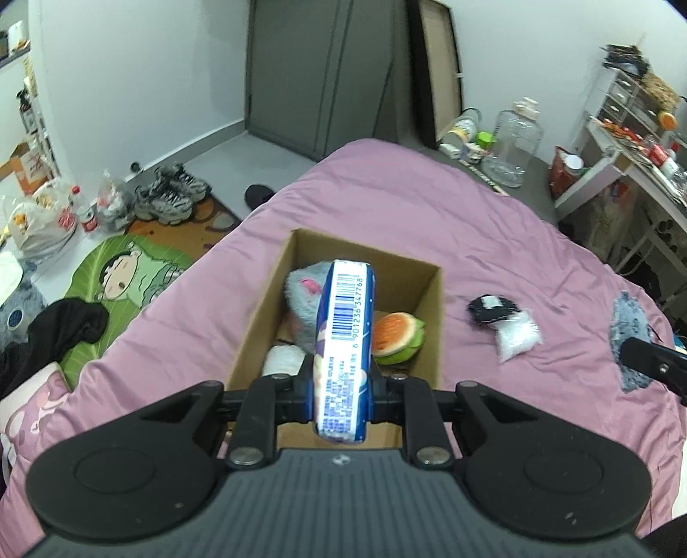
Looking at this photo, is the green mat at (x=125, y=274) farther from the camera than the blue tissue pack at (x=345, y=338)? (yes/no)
yes
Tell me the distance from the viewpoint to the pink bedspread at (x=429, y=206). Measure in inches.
about 20.1 inches
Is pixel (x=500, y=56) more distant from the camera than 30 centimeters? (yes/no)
yes
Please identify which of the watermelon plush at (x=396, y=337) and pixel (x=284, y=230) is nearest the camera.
the watermelon plush at (x=396, y=337)
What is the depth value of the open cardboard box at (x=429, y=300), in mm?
about 312 millimeters
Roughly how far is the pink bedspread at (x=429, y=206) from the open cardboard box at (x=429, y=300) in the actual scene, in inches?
about 10.0 inches
